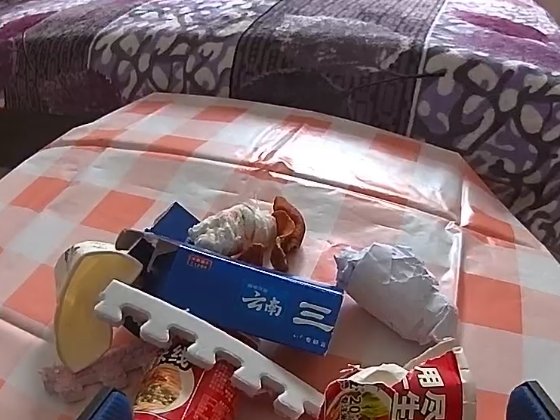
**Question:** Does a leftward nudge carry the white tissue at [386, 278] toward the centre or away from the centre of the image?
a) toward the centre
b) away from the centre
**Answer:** a) toward the centre

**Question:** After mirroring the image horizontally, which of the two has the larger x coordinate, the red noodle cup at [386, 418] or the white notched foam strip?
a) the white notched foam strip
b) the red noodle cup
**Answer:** a) the white notched foam strip

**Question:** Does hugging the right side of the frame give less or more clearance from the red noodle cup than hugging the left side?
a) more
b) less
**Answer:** b) less

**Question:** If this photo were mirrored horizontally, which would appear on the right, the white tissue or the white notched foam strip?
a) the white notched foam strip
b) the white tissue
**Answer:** a) the white notched foam strip

